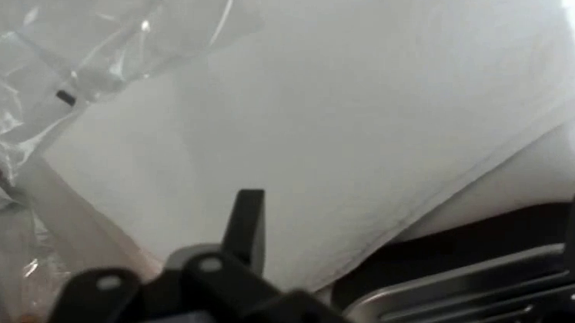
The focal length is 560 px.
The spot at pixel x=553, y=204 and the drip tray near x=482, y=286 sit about 61 millimeters from each other.
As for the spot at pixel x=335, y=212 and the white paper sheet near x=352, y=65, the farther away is the spot at pixel x=335, y=212.
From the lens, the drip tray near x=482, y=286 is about 306 millimeters away.
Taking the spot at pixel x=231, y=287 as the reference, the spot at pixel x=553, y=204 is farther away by 202 millimeters.
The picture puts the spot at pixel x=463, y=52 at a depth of 271 millimeters.
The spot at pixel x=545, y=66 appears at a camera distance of 270 millimeters.
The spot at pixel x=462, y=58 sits 273 millimeters from the camera.
